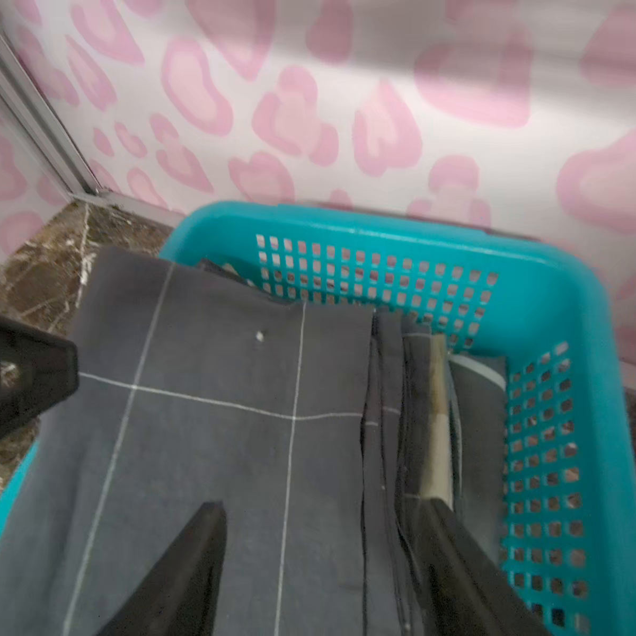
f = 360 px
1. What's the approach-axis offset to the basket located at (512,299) from the fingertips? [cm] Roughly is fine. Just the number.
15
2. Sideways, where's the basket compared to the fingertips? [cm] Roughly is fine. Just the number. Positive means right.
+12
3. depth from camera for the cloth located at (477,374)
[cm] Roughly is fine. Just the number.
24
4. How far does the cloth located at (477,374) sit to either side of the jaws? [cm] Roughly is fine. Just the number. Positive means right.
+11
